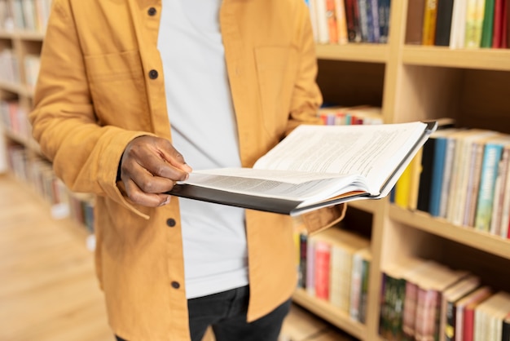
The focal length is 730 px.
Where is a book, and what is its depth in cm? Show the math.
Location: (314, 168)
Opposite edges: (168, 192), (434, 129)
Span in pixels = √((434 - 168)² + (192 - 129)²) = 273 px
Physical span ≈ 42.0 cm
Distance from the camera = focal length · physical span / span in pixels = 730 · 42.0 / 273 = 112.3 cm
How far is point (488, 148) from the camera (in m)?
1.510
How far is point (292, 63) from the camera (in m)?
1.374
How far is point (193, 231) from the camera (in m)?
1.274
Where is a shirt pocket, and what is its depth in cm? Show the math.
Location: (276, 85)
Opposite edges: (274, 135), (276, 46)
Span in pixels = √((276 - 274)² + (135 - 46)²) = 89 px
Physical span ≈ 16.3 cm
Distance from the camera = focal length · physical span / span in pixels = 730 · 16.3 / 89 = 133.7 cm
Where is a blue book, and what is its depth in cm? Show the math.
Location: (438, 169)
Opposite edges: (433, 216), (443, 130)
Span in pixels = √((443 - 433)² + (216 - 130)²) = 87 px
Physical span ≈ 19.2 cm
Distance from the camera = focal length · physical span / span in pixels = 730 · 19.2 / 87 = 161.1 cm
